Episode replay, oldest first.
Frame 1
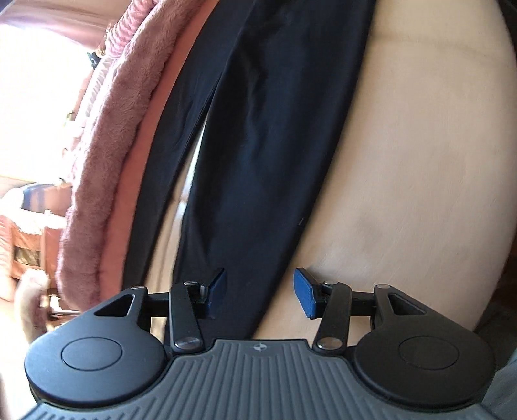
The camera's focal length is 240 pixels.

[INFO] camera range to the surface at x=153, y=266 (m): 0.302
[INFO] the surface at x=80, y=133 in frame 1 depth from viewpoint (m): 1.531
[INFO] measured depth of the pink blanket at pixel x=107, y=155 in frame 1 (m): 0.402
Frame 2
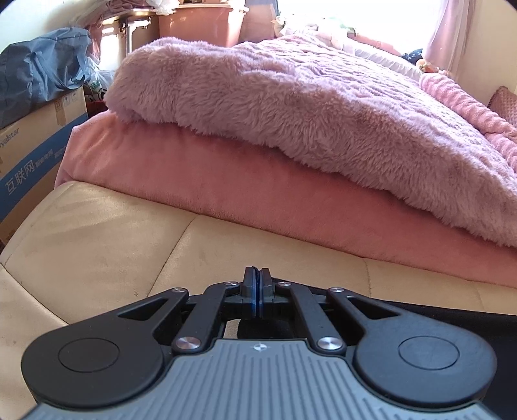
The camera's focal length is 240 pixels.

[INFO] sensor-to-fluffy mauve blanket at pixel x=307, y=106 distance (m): 0.236
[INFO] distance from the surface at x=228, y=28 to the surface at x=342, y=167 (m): 1.478
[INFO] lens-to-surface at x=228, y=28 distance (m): 1.169
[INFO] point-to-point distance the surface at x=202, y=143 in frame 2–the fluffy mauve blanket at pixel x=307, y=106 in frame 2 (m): 0.129
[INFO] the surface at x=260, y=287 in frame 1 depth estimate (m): 0.170
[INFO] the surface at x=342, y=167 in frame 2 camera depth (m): 0.255
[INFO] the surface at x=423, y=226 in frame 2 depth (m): 0.263
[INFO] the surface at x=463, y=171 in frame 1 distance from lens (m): 0.091
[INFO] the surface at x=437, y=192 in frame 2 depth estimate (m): 0.243
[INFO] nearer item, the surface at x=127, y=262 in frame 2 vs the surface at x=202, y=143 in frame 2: surface at x=127, y=262 in frame 2
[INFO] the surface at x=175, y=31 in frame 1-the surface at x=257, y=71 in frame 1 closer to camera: surface at x=257, y=71 in frame 1
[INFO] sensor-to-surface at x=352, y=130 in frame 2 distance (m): 0.238
